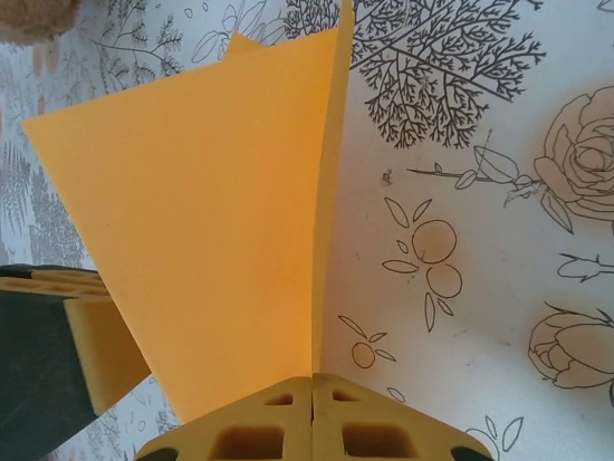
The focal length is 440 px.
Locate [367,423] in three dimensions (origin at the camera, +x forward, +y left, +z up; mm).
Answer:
(71, -10, -32)

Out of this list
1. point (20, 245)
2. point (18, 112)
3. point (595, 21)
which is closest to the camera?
point (595, 21)

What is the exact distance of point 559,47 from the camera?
8.8 centimetres

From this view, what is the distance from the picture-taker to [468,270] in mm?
105

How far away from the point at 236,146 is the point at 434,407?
0.084 meters

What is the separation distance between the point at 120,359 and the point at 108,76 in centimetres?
18.6

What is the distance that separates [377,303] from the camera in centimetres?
12.6

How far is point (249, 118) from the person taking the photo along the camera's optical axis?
96 millimetres

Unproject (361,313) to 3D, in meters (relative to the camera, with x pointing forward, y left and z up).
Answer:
(0.130, -0.016, -0.025)

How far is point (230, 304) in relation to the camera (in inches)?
4.14

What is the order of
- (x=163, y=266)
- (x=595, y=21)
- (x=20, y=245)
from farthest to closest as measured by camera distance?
(x=20, y=245), (x=163, y=266), (x=595, y=21)

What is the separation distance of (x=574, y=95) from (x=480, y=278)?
0.043 m

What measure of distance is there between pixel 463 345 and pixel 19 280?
142 millimetres

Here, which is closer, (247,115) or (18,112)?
(247,115)

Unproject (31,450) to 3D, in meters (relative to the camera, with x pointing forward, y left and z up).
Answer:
(0.127, 0.080, -0.064)

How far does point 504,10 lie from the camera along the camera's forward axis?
96 mm

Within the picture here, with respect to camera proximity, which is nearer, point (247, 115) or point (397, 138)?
point (247, 115)

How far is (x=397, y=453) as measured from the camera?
2.82 inches

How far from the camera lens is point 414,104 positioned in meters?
0.113

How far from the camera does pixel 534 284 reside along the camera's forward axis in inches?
3.73

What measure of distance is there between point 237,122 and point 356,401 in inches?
2.44

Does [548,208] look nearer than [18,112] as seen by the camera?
Yes
